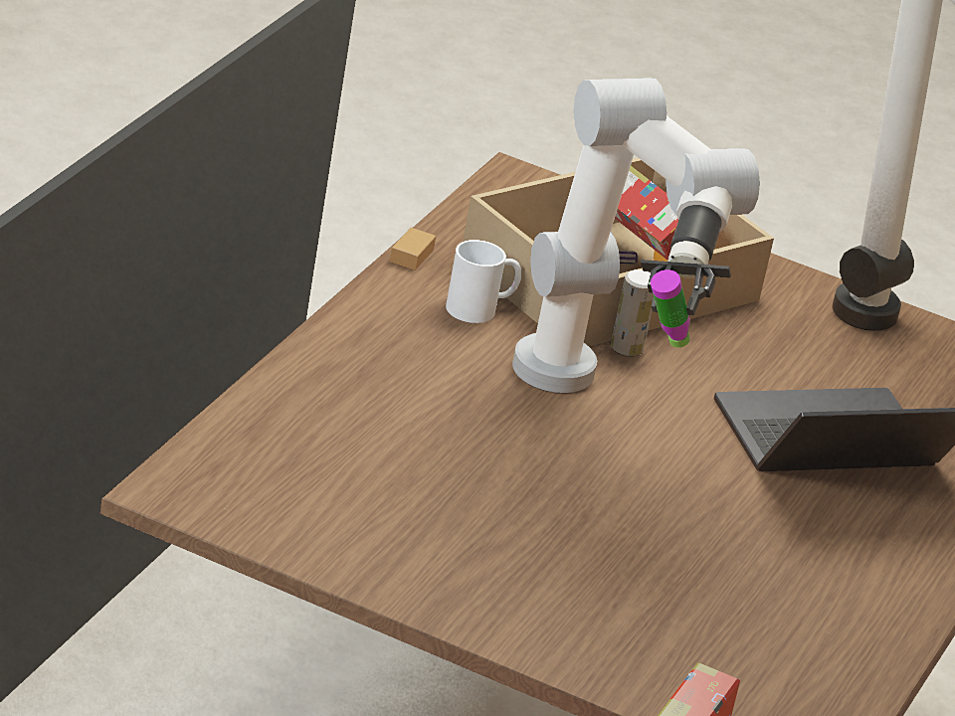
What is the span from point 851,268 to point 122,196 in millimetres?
1193

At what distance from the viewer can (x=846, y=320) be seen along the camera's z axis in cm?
545.7

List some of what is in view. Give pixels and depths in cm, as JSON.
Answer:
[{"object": "bottle", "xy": [671, 306], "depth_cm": 472.7}, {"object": "mug", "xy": [478, 280], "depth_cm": 523.5}]

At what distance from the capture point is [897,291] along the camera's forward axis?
7109 mm

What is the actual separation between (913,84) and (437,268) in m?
0.820

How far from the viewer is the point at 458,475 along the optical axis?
4901 mm

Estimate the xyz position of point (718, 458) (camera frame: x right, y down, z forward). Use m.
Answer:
(0.366, 0.153, 5.053)

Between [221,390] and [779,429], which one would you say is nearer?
[779,429]

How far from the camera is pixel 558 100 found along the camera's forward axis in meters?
7.611

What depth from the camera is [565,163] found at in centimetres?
736.0

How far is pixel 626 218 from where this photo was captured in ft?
17.870

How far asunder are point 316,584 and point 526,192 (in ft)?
3.460

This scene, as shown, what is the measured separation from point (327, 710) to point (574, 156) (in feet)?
7.021

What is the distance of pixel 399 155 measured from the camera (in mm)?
7269

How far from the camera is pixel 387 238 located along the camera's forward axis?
695.6 centimetres

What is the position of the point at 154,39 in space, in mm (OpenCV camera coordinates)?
(-733, -724, 7551)

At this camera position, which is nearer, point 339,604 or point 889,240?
point 339,604

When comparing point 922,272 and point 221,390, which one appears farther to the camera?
point 922,272
